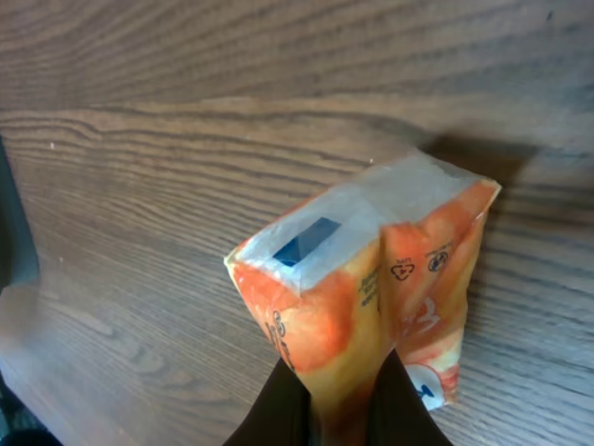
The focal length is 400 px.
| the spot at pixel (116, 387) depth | 14.0 in |
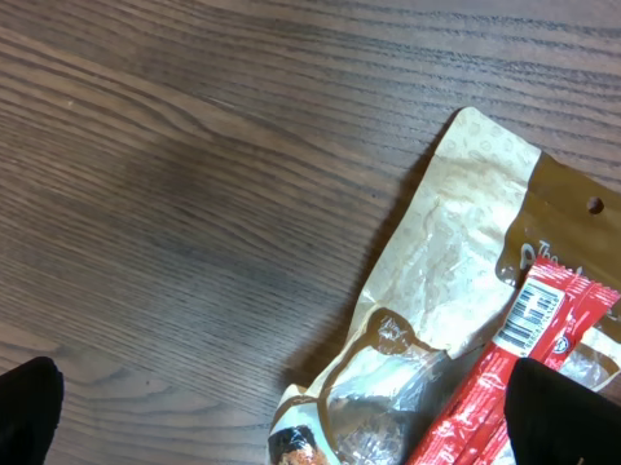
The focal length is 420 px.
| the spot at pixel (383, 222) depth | 8.4 in |
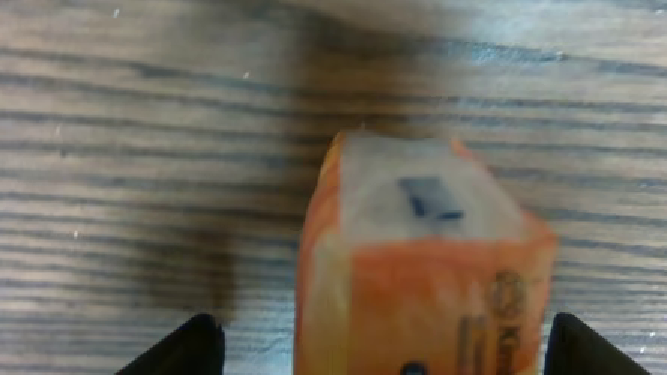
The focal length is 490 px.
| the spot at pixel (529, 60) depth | 3.4 in |
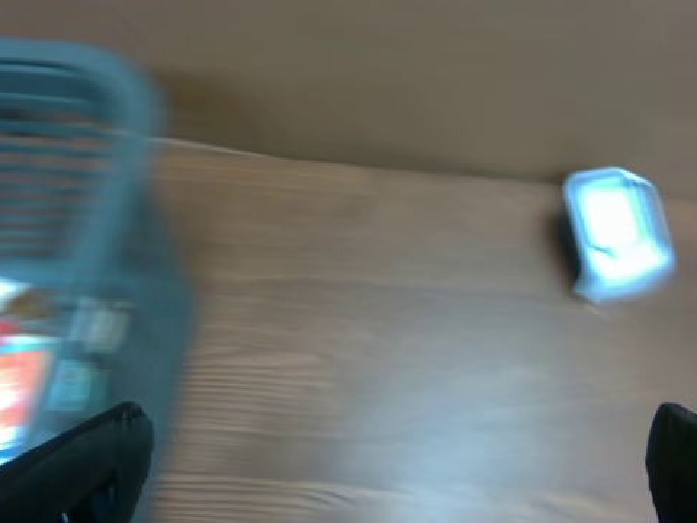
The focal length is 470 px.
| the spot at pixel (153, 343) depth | 15.2 in |
